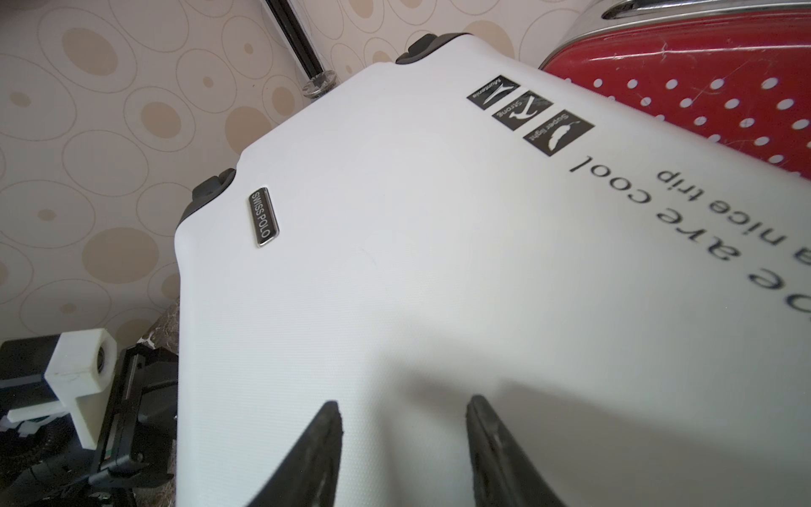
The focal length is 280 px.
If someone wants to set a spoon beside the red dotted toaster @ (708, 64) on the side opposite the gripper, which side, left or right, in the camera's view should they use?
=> right
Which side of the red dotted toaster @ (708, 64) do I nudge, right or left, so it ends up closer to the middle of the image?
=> right
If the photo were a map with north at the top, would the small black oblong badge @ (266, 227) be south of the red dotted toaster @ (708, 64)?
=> yes
